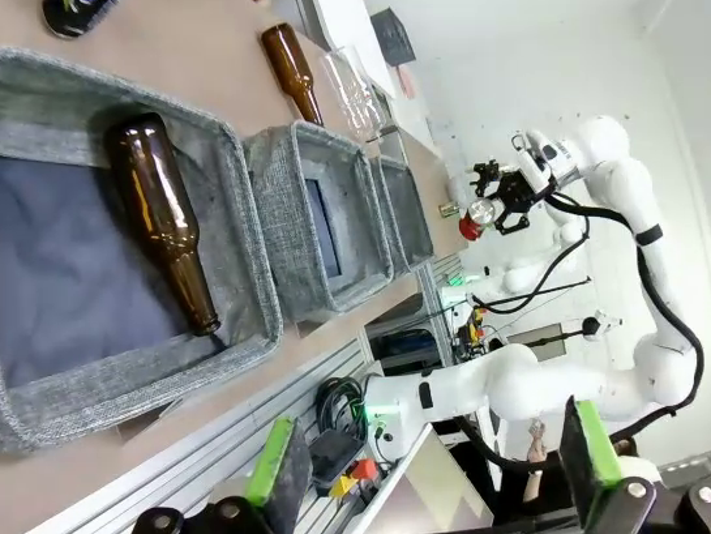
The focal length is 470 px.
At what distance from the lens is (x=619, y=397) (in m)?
0.79

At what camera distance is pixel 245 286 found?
44.5 cm

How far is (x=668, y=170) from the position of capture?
2.90 meters

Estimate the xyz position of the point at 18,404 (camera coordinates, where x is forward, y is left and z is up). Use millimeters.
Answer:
(236, 212, -83)

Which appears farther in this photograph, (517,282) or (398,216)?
(517,282)

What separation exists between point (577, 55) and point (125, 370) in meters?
3.61

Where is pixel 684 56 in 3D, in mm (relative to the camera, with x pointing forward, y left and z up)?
(2273, -2078, 1364)

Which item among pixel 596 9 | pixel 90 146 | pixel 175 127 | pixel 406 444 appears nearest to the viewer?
pixel 90 146

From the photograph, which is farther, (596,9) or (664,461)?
(664,461)

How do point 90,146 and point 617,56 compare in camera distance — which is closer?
point 90,146

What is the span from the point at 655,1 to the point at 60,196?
3.36 metres

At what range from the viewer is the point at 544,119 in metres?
3.19

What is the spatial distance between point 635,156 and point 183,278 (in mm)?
3504

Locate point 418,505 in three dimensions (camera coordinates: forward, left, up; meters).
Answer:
(0.987, -0.146, -0.548)

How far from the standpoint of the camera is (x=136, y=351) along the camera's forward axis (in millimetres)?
348

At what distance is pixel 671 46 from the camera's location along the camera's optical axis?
2.39 metres

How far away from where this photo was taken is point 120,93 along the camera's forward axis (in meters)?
0.30

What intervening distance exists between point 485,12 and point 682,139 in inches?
66.83

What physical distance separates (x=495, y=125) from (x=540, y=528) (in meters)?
3.23

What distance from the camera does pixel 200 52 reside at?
543mm

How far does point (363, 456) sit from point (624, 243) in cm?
302.7

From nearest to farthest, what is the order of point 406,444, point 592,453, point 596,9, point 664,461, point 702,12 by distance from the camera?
point 592,453
point 406,444
point 702,12
point 596,9
point 664,461

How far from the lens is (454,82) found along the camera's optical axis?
3.37m
